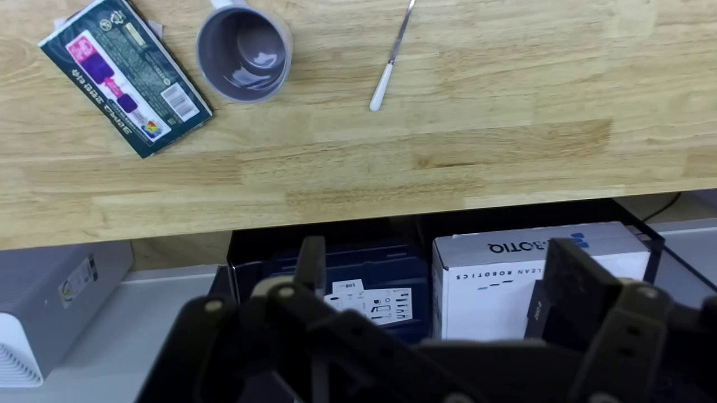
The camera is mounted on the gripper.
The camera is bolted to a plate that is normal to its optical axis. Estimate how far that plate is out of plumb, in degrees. 63°.
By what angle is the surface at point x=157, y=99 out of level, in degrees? 7°.
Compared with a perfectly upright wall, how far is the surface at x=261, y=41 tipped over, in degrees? 88°.
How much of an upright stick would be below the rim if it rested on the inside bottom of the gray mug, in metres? 0.121 m.
